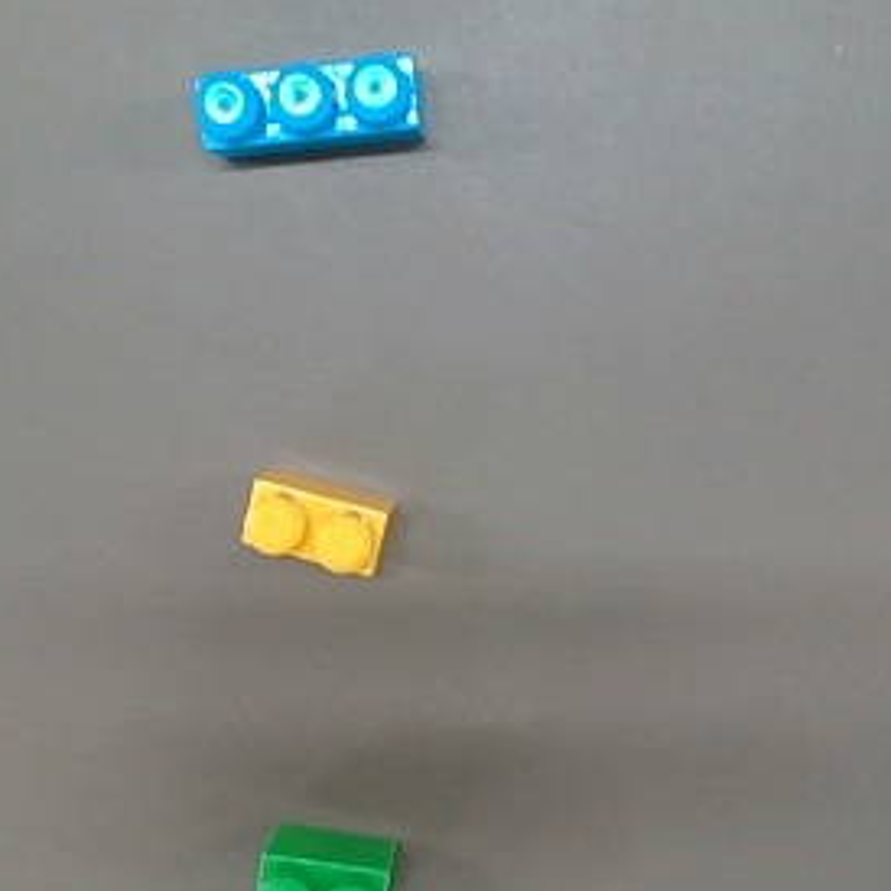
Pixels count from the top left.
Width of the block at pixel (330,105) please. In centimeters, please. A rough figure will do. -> 4 centimeters
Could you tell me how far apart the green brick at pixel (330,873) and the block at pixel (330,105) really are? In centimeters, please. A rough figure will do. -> 35 centimeters
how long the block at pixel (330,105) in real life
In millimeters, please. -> 94 millimeters
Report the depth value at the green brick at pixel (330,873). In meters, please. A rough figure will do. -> 0.60 meters
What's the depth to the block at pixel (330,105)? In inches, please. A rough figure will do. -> 21 inches
